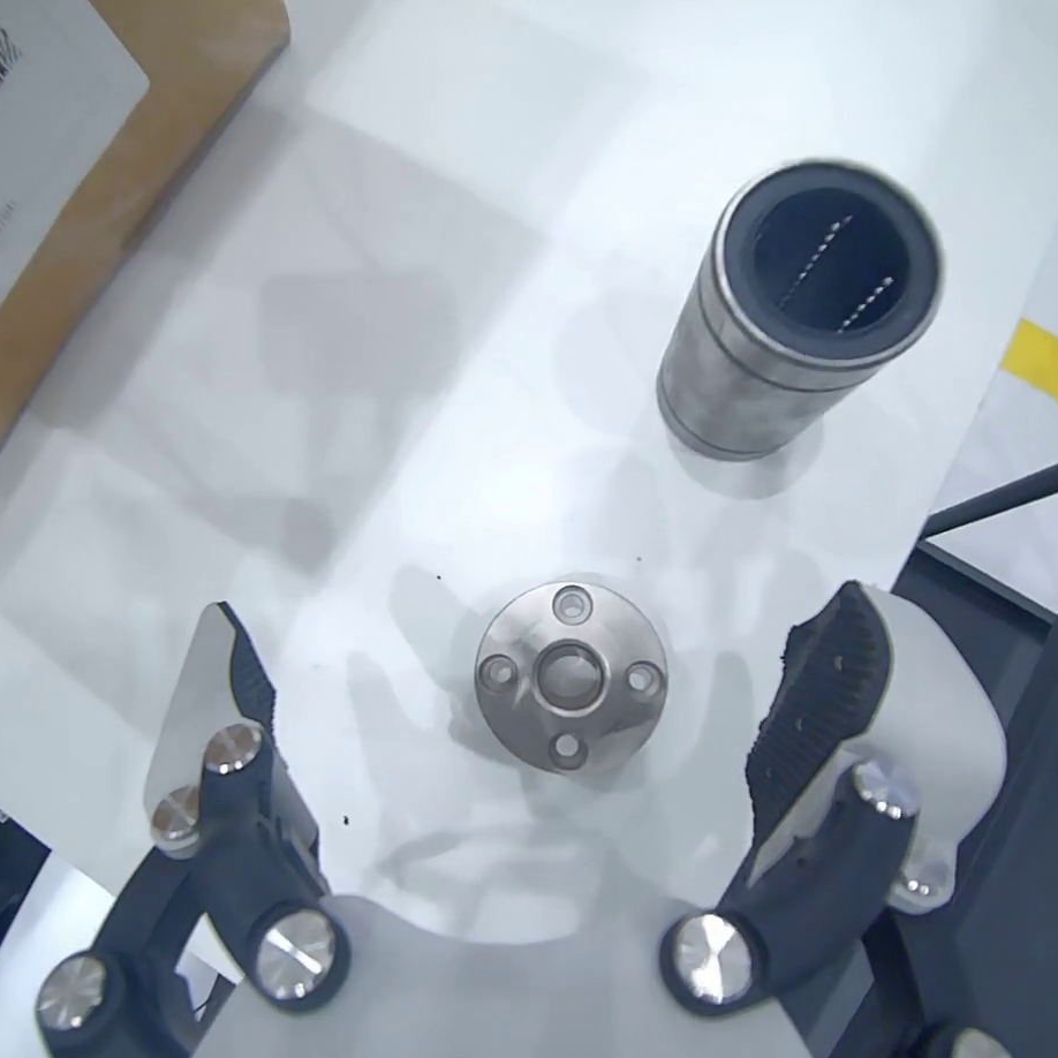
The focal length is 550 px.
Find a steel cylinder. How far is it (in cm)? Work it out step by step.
Pixel: (821, 267)
Edge pixels: (719, 220), (850, 388)
Span in the image = √((850 − 719)² + (388 − 220)²) = 213 px
Actual span ≈ 4.8 cm
Distance = focal length × actual span ÷ span in the image = 550 × 4.8 ÷ 213 = 12.4 cm
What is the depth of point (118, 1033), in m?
0.060
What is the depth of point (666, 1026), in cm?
5.2
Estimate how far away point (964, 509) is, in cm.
58.3
